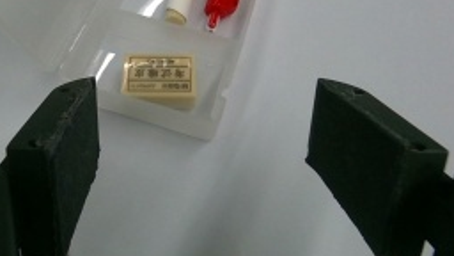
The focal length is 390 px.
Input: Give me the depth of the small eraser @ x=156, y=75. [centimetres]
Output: 17.1 centimetres
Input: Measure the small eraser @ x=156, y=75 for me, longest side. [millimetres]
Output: 31 millimetres
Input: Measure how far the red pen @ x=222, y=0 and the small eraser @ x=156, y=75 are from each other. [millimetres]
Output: 58 millimetres
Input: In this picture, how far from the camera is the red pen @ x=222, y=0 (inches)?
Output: 7.8 inches
